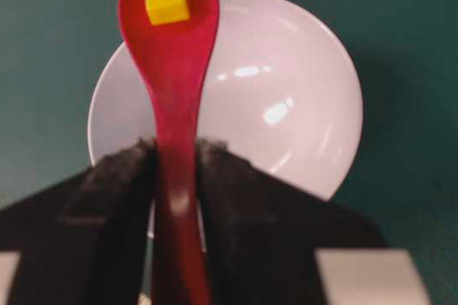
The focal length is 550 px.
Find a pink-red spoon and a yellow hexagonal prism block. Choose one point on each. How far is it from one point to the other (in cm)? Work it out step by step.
Pink-red spoon: at (170, 48), depth ~ 17.6 cm
Yellow hexagonal prism block: at (166, 3), depth ~ 17.4 cm
Gap in the image plane ~ 1.4 cm
Depth gap = 17.6 - 17.4 = 0.2 cm
Straight-line distance = sqrt(gap in the image plane**2 + depth gap**2) = sqrt(1.4**2 + 0.2**2) = 1.4 cm
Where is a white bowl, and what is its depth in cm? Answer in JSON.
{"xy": [288, 91], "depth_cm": 34.9}
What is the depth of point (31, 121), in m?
0.417
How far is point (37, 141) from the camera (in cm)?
40.9
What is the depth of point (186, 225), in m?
0.156
